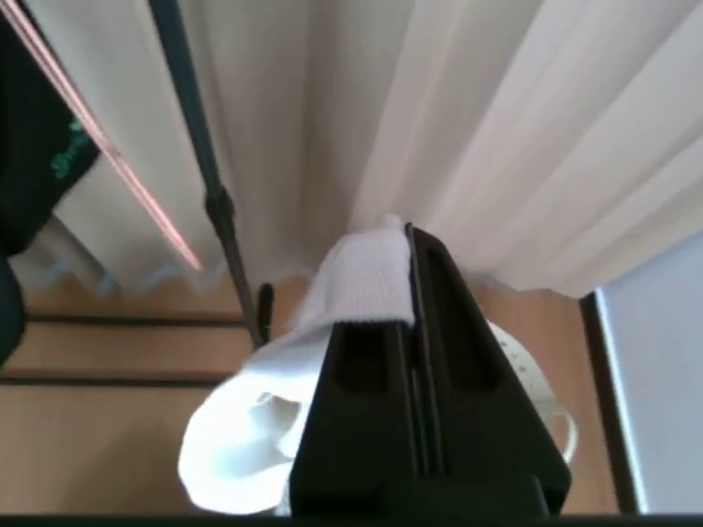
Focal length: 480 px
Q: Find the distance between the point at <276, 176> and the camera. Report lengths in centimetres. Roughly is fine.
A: 92 cm
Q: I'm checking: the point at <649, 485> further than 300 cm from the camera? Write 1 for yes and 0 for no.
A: 0
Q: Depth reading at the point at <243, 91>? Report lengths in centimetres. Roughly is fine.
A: 68 cm
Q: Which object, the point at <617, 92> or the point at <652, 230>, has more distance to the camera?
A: The point at <652, 230>
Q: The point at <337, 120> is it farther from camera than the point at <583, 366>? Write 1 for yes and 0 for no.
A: 0
